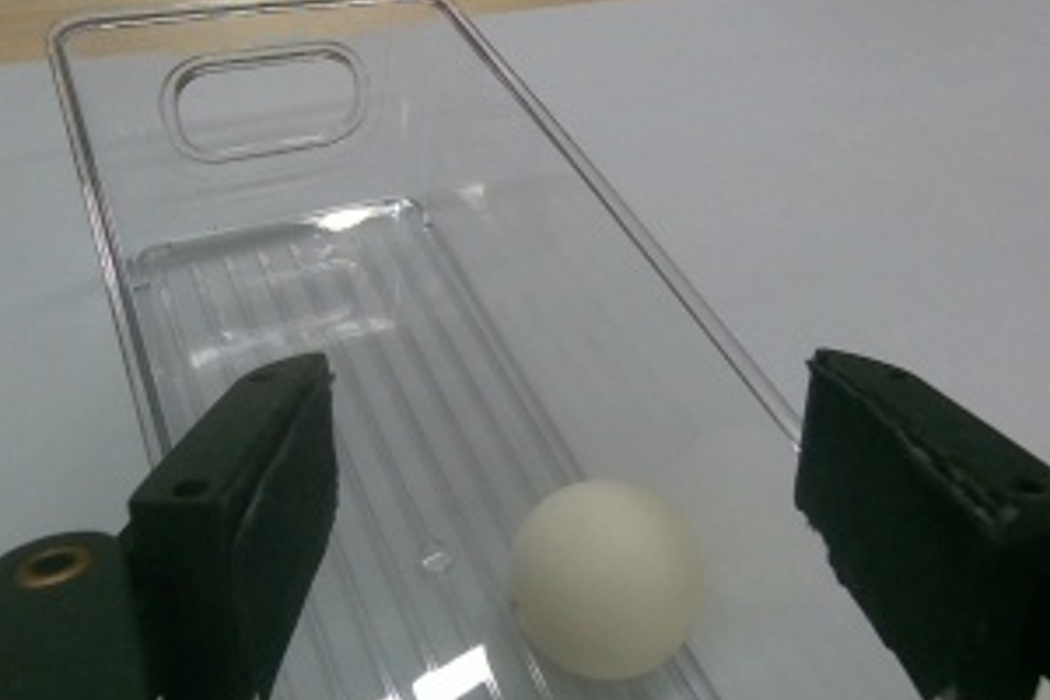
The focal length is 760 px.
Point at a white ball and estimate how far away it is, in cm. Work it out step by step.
Pixel: (607, 575)
Endpoints: (607, 481), (607, 680)
Apparent span = 680 - 481 = 199 px
Physical span ~ 4.0 cm
Distance from the camera = focal length * physical span / apparent span = 760 * 4.0 / 199 = 15.3 cm
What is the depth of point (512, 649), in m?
0.174
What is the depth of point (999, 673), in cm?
6.9
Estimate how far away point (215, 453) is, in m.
0.077
